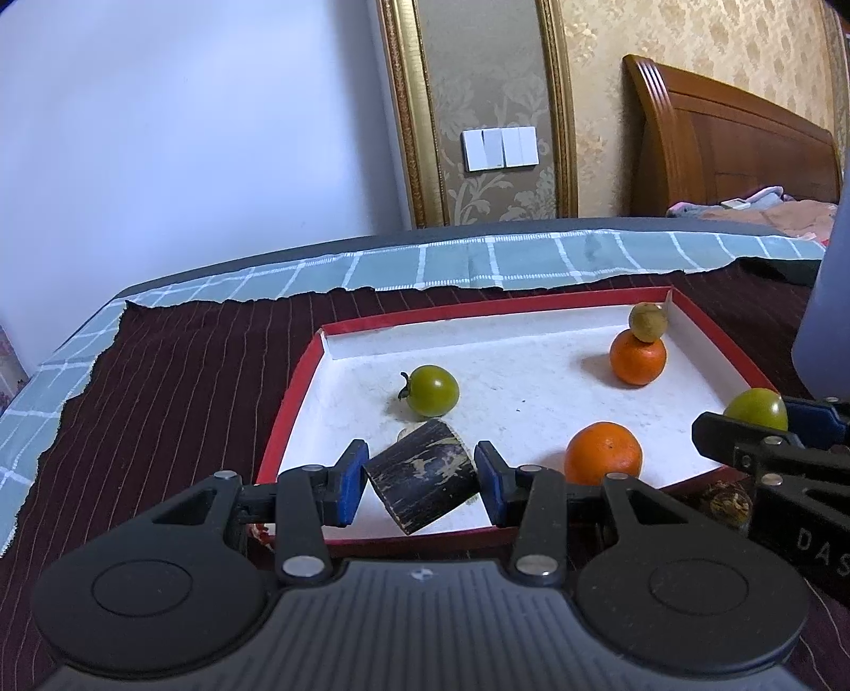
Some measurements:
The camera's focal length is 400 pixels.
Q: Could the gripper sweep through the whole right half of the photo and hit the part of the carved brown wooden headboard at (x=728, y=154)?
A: yes
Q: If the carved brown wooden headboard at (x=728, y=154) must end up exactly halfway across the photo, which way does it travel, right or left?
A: left
